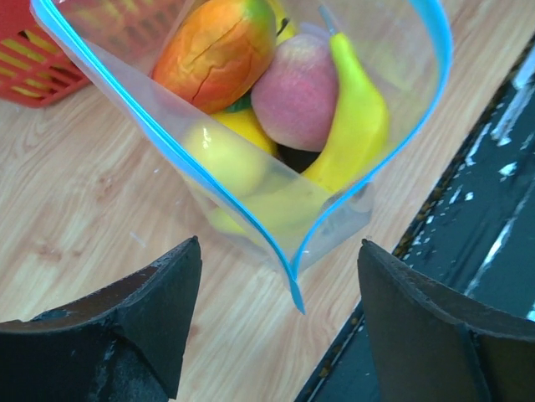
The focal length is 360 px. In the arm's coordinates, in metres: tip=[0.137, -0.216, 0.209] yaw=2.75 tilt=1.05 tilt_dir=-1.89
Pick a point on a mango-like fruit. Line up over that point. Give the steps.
Mango-like fruit: pixel (215, 50)
Where the gripper would land: (304, 254)
Offset right in the image ≈ -0.043 m
Offset up in the image ≈ 0.112 m
Image right, in the arm's axes = (cos(yaw), sin(yaw)) = (cos(2.75), sin(2.75)) = (-0.924, 0.382)
Image up, in the arm's axes = (-sin(yaw), cos(yaw)) = (-0.382, -0.924)
Move = offset right × image right + offset up × image up = -0.043 × (-0.924, 0.382) + 0.112 × (-0.382, -0.924) = (-0.003, -0.120) m
Goal = tip + move = (0.137, -0.216) + (-0.003, -0.120) = (0.134, -0.336) m
Distance to move = √((-0.003)² + (-0.120)²) = 0.120 m
Lined up already (within 0.02 m)? 0.120 ≥ 0.02, so no
